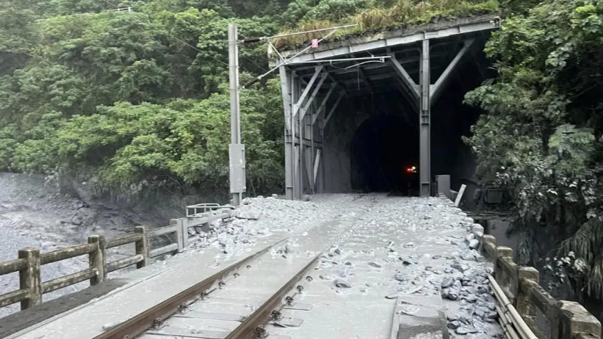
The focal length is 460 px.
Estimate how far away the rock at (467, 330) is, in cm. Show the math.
Endpoints: (454, 332), (476, 329)
Real size ~ 22.2 cm
Size in the image = sqrt((476 - 454)**2 + (332 - 329)**2) = 22 px
Distance = focal length * real size / size in the image = 460 * 22.2 / 22 = 464.2 cm
